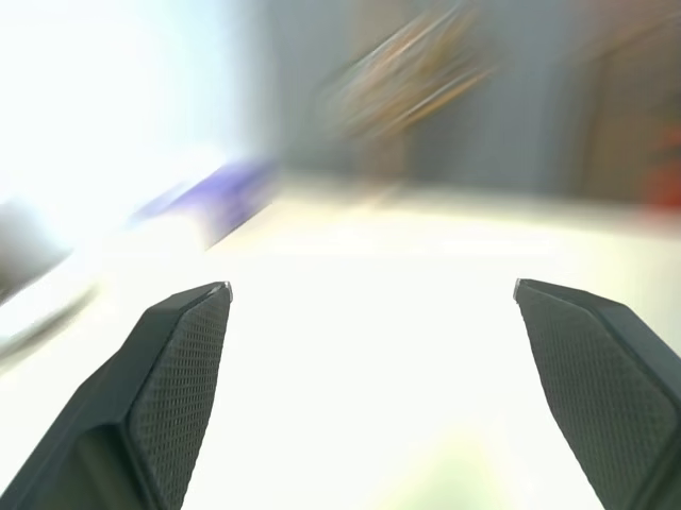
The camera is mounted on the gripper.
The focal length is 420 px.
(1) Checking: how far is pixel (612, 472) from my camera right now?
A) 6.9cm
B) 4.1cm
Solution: A
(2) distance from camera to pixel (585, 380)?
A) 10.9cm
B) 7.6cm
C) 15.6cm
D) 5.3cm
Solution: B
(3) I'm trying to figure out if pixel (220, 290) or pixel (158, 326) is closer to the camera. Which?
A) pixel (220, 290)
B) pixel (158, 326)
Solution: B
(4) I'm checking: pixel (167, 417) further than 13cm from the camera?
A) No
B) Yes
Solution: A
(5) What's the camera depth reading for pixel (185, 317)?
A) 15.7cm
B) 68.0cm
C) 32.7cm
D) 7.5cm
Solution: D
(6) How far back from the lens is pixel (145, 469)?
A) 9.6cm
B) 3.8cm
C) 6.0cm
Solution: C
